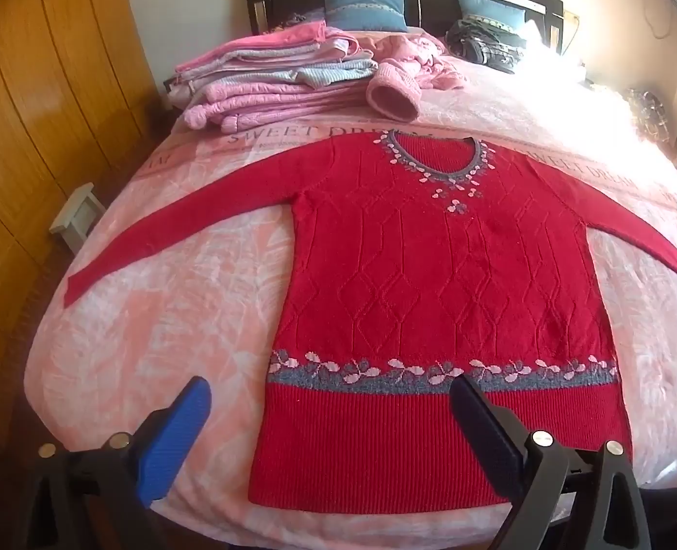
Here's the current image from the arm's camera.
Q: i need the depth for the spot at pixel (239, 227)
I need it in millimeters. Digits only.
A: 379
Q: Estimate depth: the spot at pixel (443, 47). I need it in millimeters. Digits only.
A: 1026
Q: how far away is the spot at pixel (204, 63) from the camera in this shot
I need it in millimeters. Digits only.
A: 490
Q: How far away does the spot at pixel (530, 228) sit from the point where this was shot? I need it in millimeters. Digits only.
A: 349
Q: Estimate how far from the lens the spot at pixel (523, 160) is. I need it in millimeters. Digits only.
A: 451
Q: Looking at this photo, what's the depth of the spot at pixel (337, 473)? I need it in millimeters. Digits only.
A: 201
Q: Can you tell how far the spot at pixel (453, 246) is from the camera? I need it in millimeters. Digits only.
A: 334
Q: Give the 3D distance separating the spot at pixel (523, 160) and the spot at pixel (239, 227). I need it in millimeters. Digits only.
A: 510
